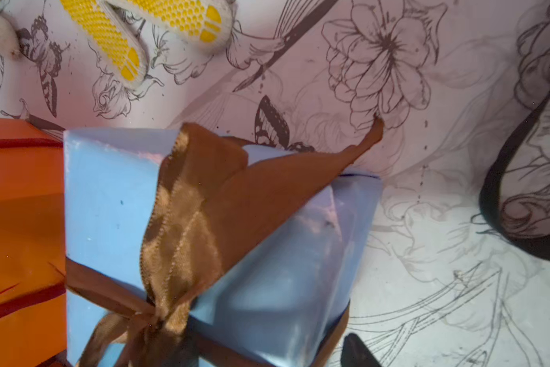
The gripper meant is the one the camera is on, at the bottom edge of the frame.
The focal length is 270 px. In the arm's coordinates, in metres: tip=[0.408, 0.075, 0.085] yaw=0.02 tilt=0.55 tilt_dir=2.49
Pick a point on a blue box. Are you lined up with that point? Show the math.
Blue box: pixel (265, 322)
Where the gripper would land: (270, 351)
Error right in the picture: about 0.001 m
Error up in the picture: about 0.016 m
Picture right, in the arm's axes = (cos(yaw), sin(yaw)) = (cos(0.02), sin(0.02)) = (1.000, 0.020)
Picture up, in the arm's axes = (-sin(yaw), cos(yaw)) = (-0.020, 1.000)
Move = error right * picture right + error up * picture up = 0.001 * (1.000, 0.020) + 0.016 * (-0.020, 1.000) = (0.001, 0.016) m
Target = tip + move = (0.408, 0.075) + (0.001, 0.016) = (0.409, 0.091) m
Length of the move = sqrt(0.001^2 + 0.016^2) = 0.016 m
Lined up (within 0.02 m)? 0.016 < 0.02, so yes
